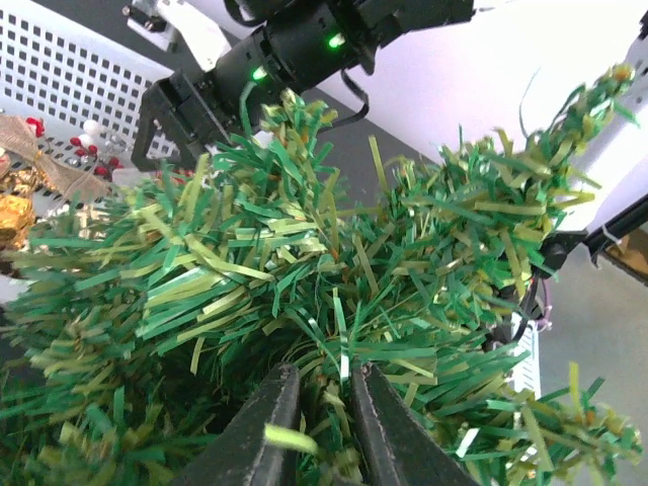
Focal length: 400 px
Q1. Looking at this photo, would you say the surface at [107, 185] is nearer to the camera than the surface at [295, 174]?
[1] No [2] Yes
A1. 1

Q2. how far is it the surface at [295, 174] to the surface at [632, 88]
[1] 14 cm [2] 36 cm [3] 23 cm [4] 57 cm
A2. 2

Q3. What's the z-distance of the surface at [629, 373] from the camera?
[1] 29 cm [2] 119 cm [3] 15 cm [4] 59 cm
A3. 4

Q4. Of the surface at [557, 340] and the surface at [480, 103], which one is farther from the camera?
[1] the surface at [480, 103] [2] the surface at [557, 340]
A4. 1

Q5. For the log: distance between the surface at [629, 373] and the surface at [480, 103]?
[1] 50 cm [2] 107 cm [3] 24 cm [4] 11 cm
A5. 1

